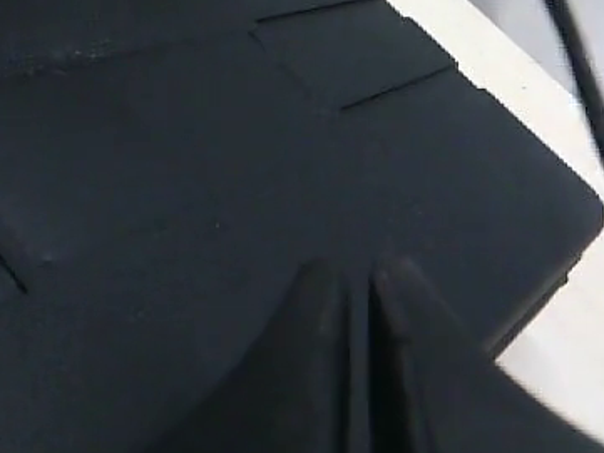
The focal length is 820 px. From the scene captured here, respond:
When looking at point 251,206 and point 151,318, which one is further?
point 251,206

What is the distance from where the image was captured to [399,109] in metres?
0.243

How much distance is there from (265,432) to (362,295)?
11.4cm

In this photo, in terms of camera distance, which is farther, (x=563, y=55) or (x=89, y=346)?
(x=563, y=55)

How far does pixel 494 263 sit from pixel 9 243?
0.124 meters

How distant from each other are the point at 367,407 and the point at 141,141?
7.4cm

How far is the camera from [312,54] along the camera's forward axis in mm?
238

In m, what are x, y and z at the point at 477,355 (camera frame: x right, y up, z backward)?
(0.018, -0.013, -0.089)

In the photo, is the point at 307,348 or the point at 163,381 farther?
the point at 163,381

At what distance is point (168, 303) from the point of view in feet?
0.523

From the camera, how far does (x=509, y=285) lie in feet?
0.715

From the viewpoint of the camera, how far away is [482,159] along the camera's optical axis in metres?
0.249

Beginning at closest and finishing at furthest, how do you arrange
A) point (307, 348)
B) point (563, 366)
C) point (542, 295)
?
point (307, 348)
point (542, 295)
point (563, 366)

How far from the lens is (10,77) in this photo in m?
0.174

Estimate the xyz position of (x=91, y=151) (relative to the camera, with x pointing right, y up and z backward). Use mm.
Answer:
(-44, 16, -173)

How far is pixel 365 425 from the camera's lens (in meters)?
0.168

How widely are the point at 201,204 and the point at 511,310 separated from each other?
0.086 m

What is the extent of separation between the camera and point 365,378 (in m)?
0.173

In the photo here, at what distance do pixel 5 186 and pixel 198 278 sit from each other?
4.0 cm

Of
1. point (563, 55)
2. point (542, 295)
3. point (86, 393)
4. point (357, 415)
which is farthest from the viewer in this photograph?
point (563, 55)

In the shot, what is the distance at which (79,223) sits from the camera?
0.160 m

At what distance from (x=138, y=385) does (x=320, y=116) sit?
99 millimetres

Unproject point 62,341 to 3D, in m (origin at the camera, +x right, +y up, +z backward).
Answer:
(-0.040, -0.019, -0.144)
